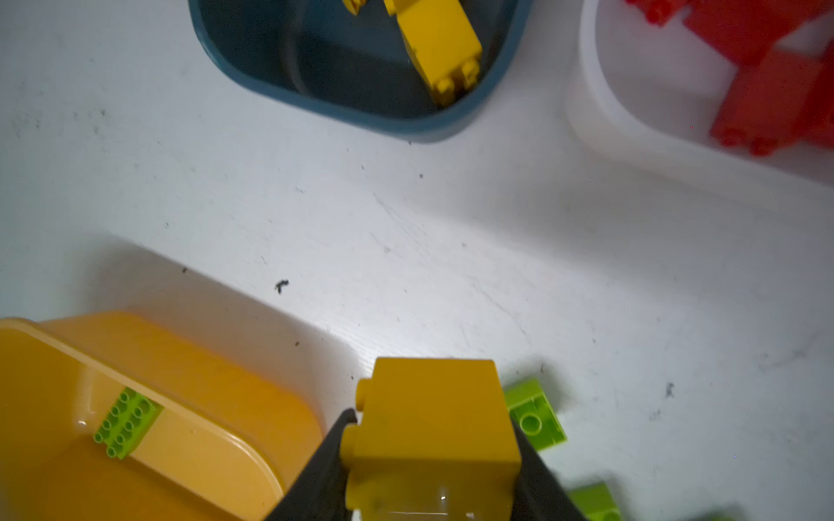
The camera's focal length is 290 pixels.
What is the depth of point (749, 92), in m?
0.153
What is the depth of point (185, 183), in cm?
22.3
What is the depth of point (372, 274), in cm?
20.9
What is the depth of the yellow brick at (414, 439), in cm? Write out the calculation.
Actual span: about 4.4 cm
Edges: (342, 439), (515, 439)
Span in pixels = 515 - 342 = 173 px
Distance from the camera = focal length * actual span / span in pixels = 290 * 4.4 / 173 = 7.4 cm
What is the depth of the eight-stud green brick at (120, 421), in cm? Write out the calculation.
Actual span: about 3.4 cm
Edges: (108, 414), (143, 436)
Span in pixels = sqrt((143 - 108)^2 + (436 - 414)^2) = 41 px
Distance from the camera = focal length * actual span / span in pixels = 290 * 3.4 / 41 = 24.0 cm
